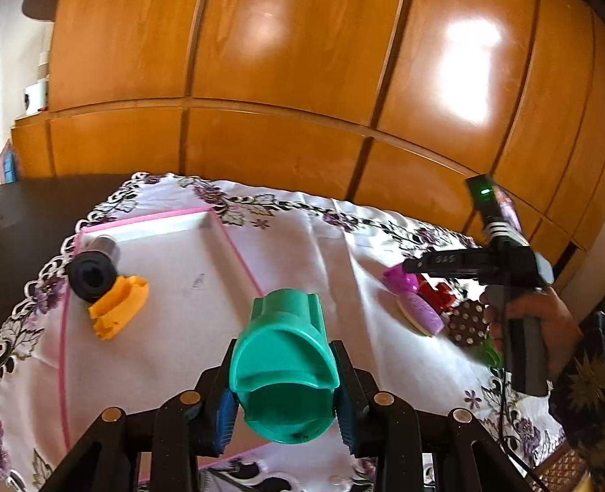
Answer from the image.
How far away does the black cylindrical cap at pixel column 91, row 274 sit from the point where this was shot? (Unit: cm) 20.3
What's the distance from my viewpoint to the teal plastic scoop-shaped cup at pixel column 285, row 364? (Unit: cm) 8.2
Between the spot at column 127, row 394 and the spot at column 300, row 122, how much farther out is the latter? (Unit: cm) 35.6
